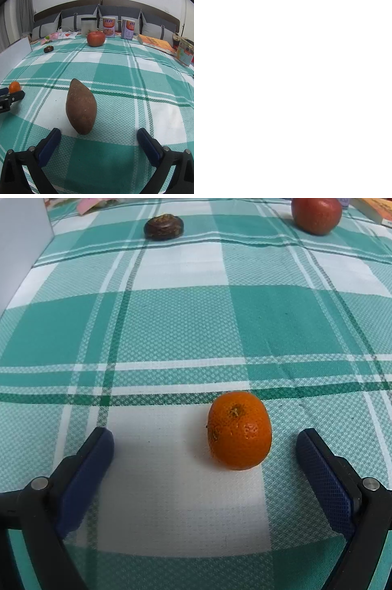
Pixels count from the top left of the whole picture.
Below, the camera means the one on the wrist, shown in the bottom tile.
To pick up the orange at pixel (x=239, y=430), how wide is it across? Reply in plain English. Roughly 2.5 cm.
